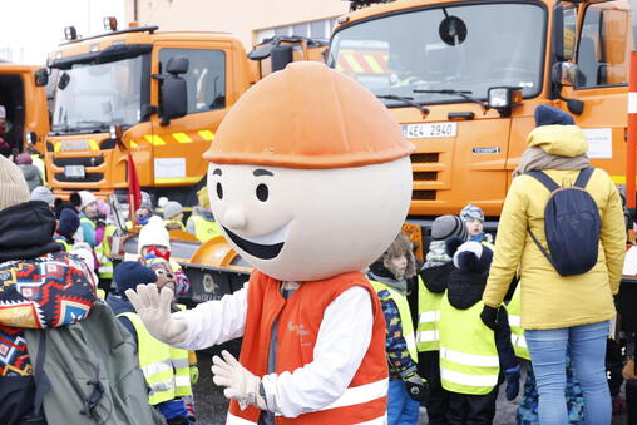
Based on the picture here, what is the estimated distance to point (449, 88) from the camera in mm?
6712

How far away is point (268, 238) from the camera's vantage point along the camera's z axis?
2589 millimetres

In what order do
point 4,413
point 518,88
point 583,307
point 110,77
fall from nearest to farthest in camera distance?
point 4,413 < point 583,307 < point 518,88 < point 110,77

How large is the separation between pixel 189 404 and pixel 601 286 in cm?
236

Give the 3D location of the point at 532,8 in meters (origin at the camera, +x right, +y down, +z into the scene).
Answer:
(1.50, -1.43, 6.51)

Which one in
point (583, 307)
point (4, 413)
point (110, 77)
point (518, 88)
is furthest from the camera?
point (110, 77)

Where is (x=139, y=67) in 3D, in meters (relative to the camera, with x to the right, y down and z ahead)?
(-2.07, -1.69, 10.65)

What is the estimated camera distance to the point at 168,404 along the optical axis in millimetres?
4999

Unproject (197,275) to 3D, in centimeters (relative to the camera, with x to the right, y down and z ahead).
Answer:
(-88, 46, 668)

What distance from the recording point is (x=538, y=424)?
4.91 meters

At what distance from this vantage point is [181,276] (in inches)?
237

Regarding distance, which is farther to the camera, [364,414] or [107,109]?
[107,109]

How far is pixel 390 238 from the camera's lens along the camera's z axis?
2700mm

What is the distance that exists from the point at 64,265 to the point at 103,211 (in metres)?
6.10

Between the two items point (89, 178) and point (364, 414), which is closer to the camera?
point (364, 414)

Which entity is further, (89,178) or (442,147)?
(89,178)

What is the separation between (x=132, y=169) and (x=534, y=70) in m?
4.11

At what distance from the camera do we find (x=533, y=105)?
252 inches

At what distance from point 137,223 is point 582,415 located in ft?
16.6

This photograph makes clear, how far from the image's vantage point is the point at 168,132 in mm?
10768

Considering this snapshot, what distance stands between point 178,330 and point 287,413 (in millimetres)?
440

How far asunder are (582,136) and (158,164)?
705 cm

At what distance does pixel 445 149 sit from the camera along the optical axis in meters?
6.60
